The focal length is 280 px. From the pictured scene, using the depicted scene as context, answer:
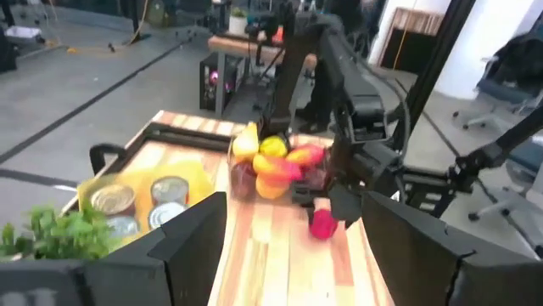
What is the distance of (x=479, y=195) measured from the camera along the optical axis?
232.3 centimetres

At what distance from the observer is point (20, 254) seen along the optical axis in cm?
37.5

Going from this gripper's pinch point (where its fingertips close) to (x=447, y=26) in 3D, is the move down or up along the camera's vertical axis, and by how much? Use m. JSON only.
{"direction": "up", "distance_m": 0.303}

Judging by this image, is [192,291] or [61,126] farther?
[61,126]

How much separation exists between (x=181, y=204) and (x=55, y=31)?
5017mm

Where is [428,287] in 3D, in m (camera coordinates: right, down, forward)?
(0.040, 0.034, 0.069)

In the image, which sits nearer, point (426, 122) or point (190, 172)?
point (190, 172)

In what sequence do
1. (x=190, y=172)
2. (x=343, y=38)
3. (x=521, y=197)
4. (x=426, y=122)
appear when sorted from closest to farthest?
(x=343, y=38) → (x=190, y=172) → (x=521, y=197) → (x=426, y=122)

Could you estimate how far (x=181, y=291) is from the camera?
2.53 inches

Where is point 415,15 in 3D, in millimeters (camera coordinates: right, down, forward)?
(2463, -2421, 4713)

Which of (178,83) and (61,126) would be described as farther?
(178,83)

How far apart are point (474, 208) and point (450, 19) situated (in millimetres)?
2129

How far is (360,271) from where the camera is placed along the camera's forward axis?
568 mm

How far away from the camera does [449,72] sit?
3.849m

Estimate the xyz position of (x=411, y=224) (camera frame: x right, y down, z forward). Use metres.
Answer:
(0.038, 0.019, 0.076)

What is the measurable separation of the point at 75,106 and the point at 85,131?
0.496 m

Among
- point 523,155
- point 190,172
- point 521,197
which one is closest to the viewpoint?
point 190,172

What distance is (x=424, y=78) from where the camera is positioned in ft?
2.173

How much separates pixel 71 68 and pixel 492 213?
178.10 inches

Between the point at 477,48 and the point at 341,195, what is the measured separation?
4279mm

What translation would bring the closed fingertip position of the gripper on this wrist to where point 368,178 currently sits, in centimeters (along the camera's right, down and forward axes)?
(14.0, 1.7, 32.2)

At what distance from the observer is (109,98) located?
9.089 ft

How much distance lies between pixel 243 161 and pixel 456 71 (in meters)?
4.232

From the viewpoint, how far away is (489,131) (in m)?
3.424

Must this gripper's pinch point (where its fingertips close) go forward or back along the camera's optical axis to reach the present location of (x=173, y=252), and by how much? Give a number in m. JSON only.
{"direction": "back", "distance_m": 0.049}

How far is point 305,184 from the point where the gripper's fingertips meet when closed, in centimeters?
43.8

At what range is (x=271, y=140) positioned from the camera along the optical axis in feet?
2.305
